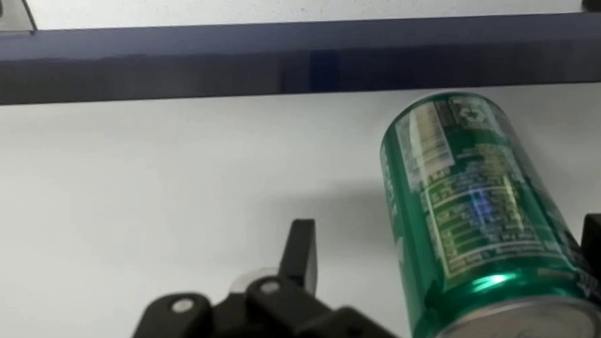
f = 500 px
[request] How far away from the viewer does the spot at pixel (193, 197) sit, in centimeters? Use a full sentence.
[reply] From the viewpoint of this photo, the spot at pixel (193, 197) is 21.9 centimeters away.
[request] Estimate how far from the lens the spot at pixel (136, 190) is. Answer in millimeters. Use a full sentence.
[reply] Measured from the camera, the spot at pixel (136, 190) is 221 millimeters away.
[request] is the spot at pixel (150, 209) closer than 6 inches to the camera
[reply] No
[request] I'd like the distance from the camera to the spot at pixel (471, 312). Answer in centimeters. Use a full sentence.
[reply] The camera sees the spot at pixel (471, 312) at a depth of 12.1 centimeters.
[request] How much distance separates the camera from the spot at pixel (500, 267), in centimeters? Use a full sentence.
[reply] From where the picture was taken, the spot at pixel (500, 267) is about 12.3 centimeters away.
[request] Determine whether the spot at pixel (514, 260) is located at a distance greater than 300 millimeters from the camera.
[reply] No
